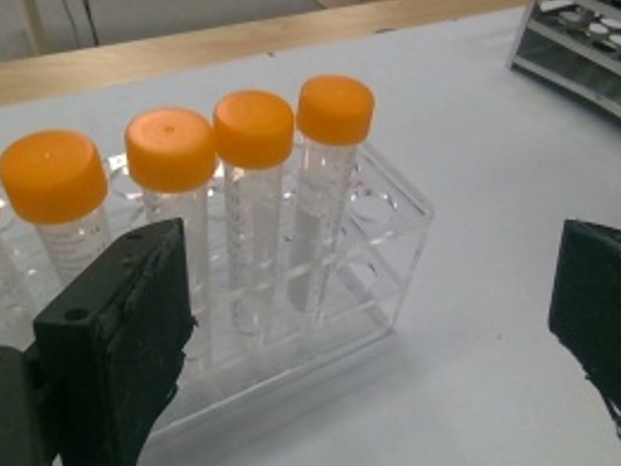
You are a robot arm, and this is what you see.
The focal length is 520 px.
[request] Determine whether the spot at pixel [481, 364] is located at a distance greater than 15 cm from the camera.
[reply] yes
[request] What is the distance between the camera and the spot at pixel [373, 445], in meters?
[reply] 0.196
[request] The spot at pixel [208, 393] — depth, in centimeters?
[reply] 20.2
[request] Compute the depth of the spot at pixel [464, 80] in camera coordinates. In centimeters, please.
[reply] 41.3
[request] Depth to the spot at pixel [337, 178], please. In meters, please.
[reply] 0.154
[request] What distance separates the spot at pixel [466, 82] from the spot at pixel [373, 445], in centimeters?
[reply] 31.1
